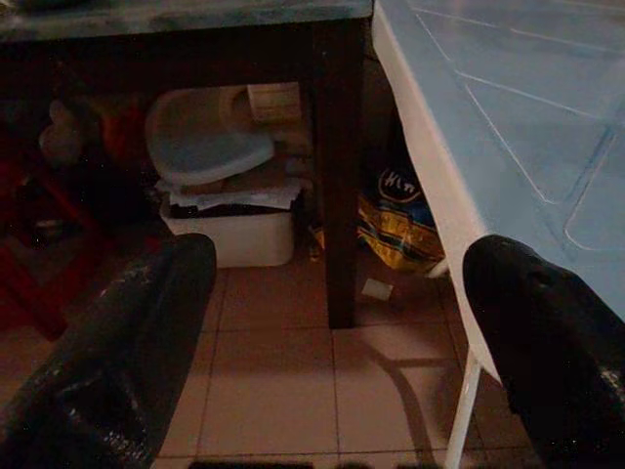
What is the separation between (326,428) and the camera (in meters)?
0.76

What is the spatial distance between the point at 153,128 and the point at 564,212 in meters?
0.97

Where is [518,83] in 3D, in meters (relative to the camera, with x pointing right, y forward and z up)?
(0.135, 0.260, 0.100)

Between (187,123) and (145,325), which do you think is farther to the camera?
(187,123)

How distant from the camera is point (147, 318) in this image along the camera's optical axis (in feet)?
0.22

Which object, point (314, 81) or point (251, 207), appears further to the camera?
point (251, 207)

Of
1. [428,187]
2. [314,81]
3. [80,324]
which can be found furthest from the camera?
[314,81]

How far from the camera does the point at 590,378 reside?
6.0cm

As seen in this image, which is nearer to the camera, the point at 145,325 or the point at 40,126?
the point at 145,325

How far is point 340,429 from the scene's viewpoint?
753 mm

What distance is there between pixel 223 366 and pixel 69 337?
33.30 inches

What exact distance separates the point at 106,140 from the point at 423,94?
97.1 cm

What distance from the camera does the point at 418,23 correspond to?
0.35 metres

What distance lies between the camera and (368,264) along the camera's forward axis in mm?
972

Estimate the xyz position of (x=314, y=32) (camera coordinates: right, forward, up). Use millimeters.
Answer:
(2, 416, 212)

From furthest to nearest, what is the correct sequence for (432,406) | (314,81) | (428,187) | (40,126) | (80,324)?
1. (40,126)
2. (432,406)
3. (314,81)
4. (428,187)
5. (80,324)

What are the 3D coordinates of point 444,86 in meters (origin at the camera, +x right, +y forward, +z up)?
(0.088, 0.265, 0.099)

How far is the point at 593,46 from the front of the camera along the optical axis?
292 mm

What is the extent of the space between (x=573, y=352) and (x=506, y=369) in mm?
21

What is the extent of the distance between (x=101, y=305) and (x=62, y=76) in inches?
18.87

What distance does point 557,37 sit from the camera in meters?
0.31

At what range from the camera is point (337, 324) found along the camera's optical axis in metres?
0.88

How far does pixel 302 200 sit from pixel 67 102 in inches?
24.03
